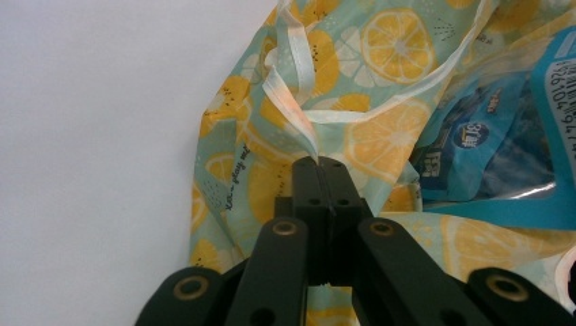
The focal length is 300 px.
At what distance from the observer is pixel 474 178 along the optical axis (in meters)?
0.128

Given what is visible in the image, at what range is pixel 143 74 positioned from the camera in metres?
0.185

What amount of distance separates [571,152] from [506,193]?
2.4cm

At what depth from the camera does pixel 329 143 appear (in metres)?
0.134

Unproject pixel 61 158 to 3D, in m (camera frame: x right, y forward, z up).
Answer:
(-0.120, 0.154, 0.003)

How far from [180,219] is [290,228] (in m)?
0.121

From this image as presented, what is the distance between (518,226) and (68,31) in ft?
0.784

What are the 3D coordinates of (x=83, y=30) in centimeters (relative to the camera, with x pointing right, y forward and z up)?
(-12.3, 17.6, 8.0)

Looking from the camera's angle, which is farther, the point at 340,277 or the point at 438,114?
the point at 438,114

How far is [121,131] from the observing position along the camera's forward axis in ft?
0.561

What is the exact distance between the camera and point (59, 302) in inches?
5.50

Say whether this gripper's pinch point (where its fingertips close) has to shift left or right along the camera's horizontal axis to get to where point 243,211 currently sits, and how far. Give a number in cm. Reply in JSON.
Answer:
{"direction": "left", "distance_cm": 3.0}

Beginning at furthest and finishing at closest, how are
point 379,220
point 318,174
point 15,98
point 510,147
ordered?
1. point 15,98
2. point 510,147
3. point 318,174
4. point 379,220

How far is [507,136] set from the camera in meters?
0.126

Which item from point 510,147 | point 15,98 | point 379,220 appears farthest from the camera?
point 15,98

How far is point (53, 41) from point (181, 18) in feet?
0.258

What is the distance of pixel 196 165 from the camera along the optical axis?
16.6cm

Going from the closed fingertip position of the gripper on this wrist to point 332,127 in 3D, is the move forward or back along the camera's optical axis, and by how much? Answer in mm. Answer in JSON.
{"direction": "forward", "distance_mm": 24}

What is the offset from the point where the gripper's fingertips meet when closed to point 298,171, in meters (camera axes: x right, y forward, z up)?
(-0.006, -0.016, 0.005)

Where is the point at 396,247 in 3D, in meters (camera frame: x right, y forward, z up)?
(0.023, 0.064, -0.018)

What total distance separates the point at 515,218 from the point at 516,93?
0.223 feet

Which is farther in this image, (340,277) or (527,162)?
(527,162)

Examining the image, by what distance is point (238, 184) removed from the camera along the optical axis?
13.8 centimetres

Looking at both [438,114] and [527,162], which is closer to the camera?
[527,162]

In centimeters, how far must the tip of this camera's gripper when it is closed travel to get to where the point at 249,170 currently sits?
3.2

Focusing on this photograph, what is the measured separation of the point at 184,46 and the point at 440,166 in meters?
0.178

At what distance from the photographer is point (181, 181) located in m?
0.179
